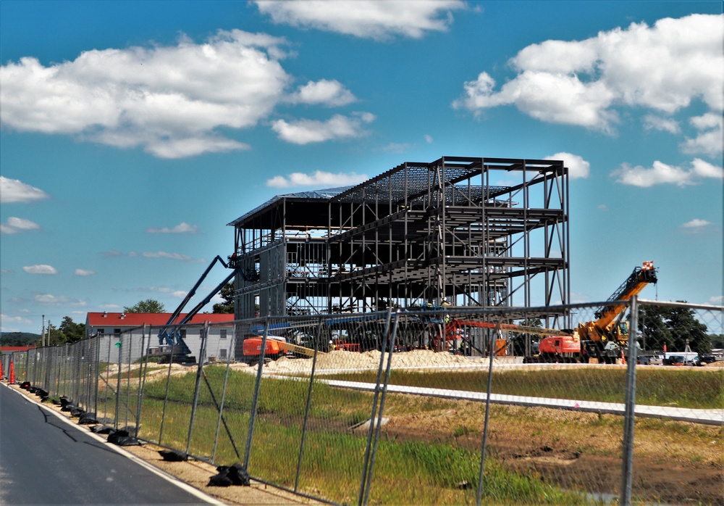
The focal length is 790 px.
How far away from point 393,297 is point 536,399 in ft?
161

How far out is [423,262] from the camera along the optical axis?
43.5 metres

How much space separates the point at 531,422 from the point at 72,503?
5.85m

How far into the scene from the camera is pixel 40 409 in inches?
976

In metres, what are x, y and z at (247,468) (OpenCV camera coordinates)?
(-1.67, 3.14, 11.55)

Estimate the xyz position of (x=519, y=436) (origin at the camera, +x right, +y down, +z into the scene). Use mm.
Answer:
(1756, 2047, 8844)

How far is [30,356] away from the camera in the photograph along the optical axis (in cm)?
4275

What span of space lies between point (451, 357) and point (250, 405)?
4.49 meters

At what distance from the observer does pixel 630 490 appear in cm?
627

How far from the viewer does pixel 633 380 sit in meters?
6.30

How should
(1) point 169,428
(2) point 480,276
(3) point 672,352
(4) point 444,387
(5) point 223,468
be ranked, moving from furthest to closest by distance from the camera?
(2) point 480,276 > (1) point 169,428 > (5) point 223,468 > (4) point 444,387 > (3) point 672,352

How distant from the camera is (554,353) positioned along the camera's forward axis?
7609 mm

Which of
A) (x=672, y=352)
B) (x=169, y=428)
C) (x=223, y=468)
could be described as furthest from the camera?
(x=169, y=428)

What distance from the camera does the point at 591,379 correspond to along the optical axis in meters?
7.16

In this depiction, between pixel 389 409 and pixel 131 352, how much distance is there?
7062mm

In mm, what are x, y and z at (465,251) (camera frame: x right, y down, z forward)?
(7108, -124, 54250)

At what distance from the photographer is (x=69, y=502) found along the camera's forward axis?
33.3 feet

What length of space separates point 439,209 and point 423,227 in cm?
541

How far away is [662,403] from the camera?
7820 mm

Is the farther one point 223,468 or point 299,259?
point 299,259

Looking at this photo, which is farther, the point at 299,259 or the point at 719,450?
the point at 299,259

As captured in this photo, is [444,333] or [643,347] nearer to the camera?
[643,347]

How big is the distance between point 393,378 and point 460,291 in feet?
147
